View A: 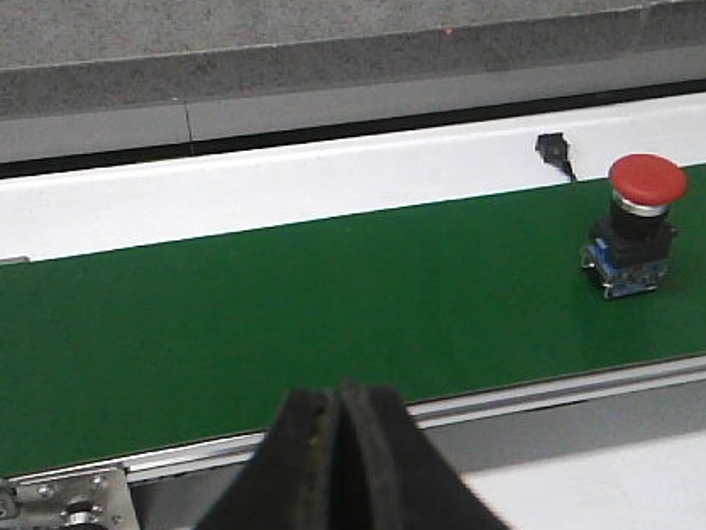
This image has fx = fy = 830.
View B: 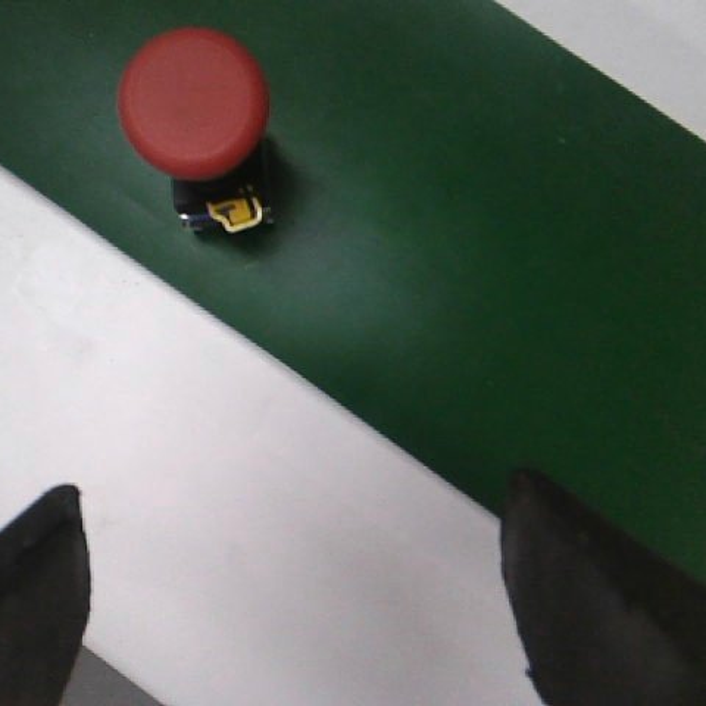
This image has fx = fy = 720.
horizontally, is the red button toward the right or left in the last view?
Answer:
Left
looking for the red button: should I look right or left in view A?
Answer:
Right
